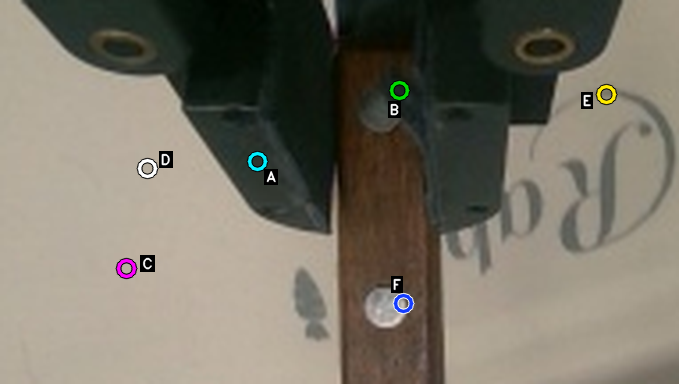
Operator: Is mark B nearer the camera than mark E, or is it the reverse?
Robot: Mark B.
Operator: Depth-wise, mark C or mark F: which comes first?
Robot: Mark F.
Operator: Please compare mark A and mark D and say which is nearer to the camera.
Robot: Mark A.
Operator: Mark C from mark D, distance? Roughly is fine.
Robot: About 3 centimeters.
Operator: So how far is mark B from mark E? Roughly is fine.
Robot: About 7 centimeters.
